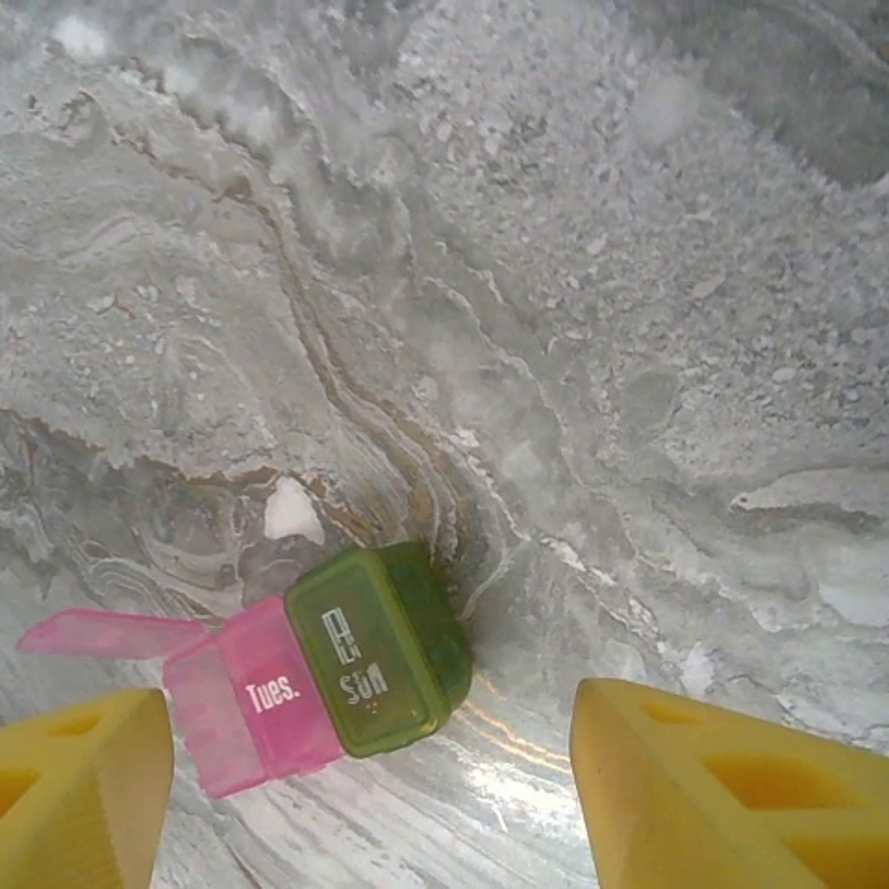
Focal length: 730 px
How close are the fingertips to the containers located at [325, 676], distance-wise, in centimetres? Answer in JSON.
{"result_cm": 6.9}

